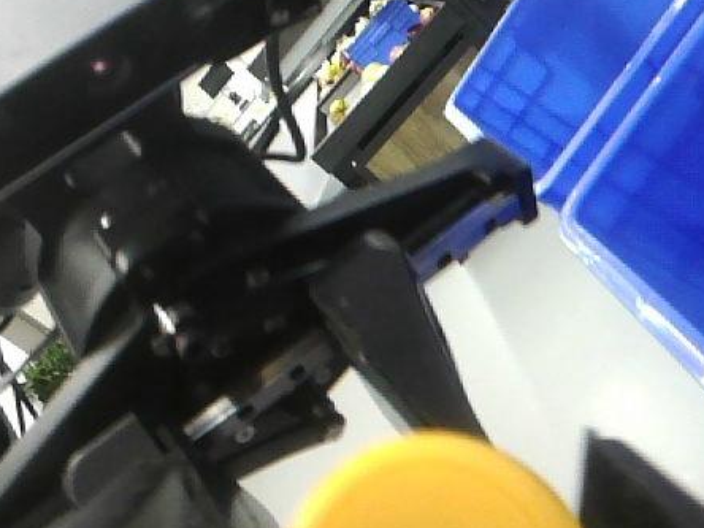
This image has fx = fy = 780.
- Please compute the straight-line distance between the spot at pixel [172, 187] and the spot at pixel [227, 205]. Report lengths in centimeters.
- 1.5 cm
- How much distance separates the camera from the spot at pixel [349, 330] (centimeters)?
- 16.1 cm
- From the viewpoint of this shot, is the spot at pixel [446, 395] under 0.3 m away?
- yes
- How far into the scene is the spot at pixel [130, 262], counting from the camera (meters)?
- 0.165 m
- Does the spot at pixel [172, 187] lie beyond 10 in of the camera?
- no
